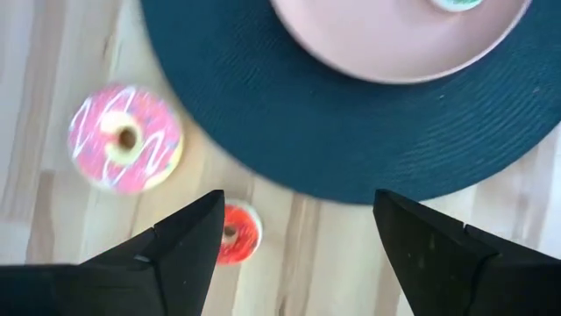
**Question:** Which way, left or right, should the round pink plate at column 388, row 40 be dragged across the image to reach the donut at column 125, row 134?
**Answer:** Left.

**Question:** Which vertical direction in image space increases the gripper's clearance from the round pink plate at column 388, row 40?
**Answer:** Down.

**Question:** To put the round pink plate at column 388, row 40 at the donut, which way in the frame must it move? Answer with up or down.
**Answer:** Down.

